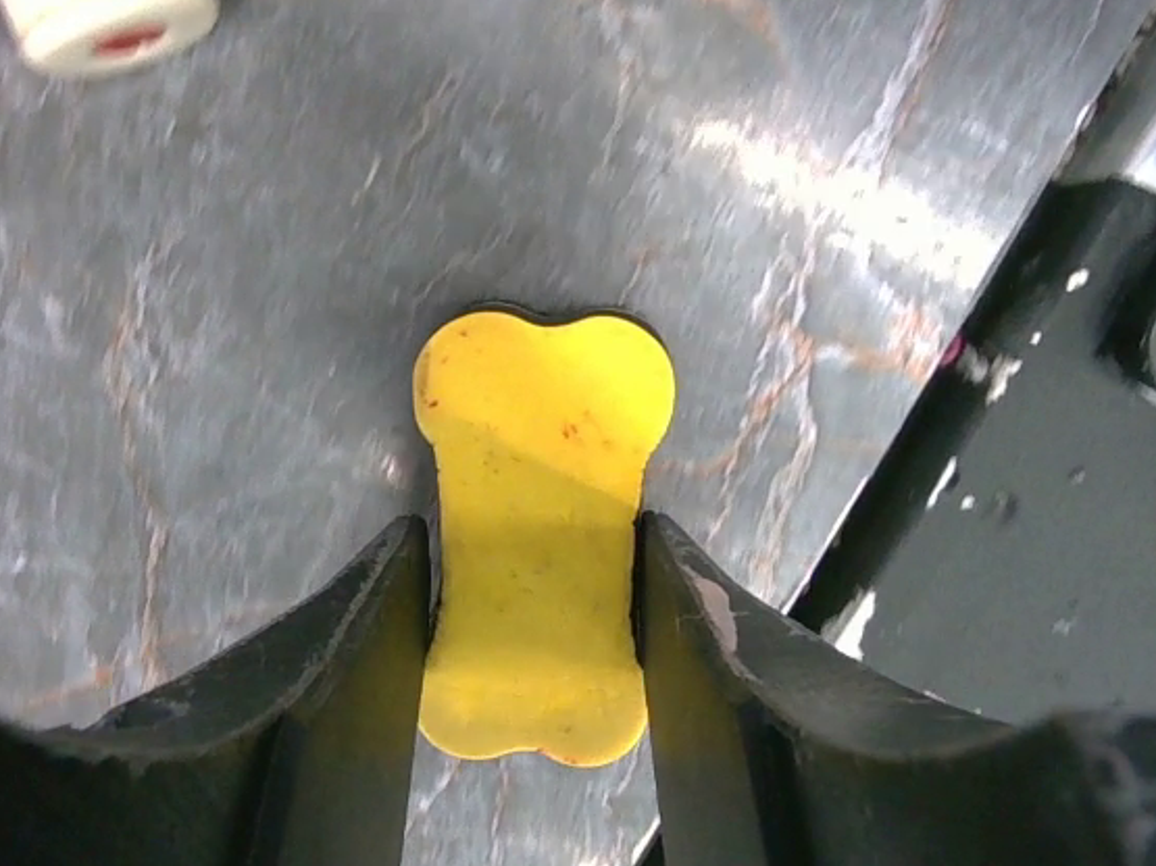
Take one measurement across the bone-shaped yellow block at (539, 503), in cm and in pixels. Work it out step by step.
Real span ≈ 6.9 cm
Edge pixels: (531, 751), (546, 326)
Span in the image = √((546 − 531)² + (751 − 326)²) = 425 px
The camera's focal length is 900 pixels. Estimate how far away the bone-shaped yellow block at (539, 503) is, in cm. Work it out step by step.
Distance = focal length × real span ÷ span in the image = 900 × 6.9 ÷ 425 = 14.6 cm
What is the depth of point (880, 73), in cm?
13.5
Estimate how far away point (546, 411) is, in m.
0.14
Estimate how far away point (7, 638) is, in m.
0.16
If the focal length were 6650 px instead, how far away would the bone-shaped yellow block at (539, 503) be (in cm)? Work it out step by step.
Distance = focal length × real span ÷ span in the image = 6650 × 6.9 ÷ 425 = 108.0 cm
